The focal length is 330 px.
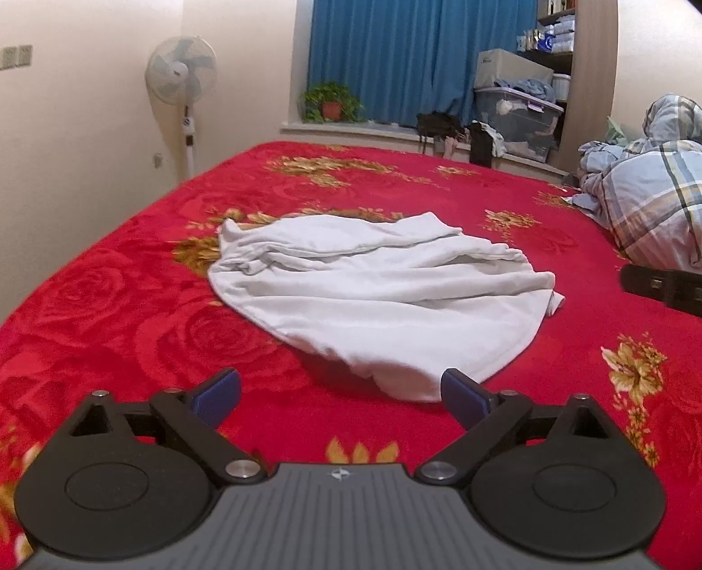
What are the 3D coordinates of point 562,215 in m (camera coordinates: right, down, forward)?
(0.782, -0.261, 1.033)

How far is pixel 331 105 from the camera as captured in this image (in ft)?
6.953

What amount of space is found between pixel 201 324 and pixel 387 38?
2.672m

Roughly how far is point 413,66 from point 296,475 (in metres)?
2.797

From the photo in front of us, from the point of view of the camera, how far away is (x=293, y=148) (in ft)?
4.463

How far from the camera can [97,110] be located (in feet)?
3.636

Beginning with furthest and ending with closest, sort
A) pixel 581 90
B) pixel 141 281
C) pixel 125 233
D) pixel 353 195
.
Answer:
pixel 581 90
pixel 353 195
pixel 125 233
pixel 141 281

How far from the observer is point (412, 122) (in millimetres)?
2411

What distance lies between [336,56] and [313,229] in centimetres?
236.2

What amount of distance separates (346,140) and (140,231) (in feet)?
5.616

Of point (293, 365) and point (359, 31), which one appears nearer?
point (293, 365)

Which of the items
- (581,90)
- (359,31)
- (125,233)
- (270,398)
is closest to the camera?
(270,398)

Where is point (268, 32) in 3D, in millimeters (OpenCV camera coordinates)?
(-494, -1563, 1571)

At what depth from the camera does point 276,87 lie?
1.772 meters

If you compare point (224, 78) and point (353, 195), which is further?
point (224, 78)

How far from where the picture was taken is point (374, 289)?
1.346 ft

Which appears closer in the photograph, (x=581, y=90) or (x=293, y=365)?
(x=293, y=365)

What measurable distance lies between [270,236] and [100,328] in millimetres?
274

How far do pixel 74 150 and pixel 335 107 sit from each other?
1.711 meters

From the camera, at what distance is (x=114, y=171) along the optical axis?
1375mm

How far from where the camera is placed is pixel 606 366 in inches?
13.55

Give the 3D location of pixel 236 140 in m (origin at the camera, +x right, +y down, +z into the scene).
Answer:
(-0.729, -0.935, 1.916)

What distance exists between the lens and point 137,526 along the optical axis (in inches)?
1.41
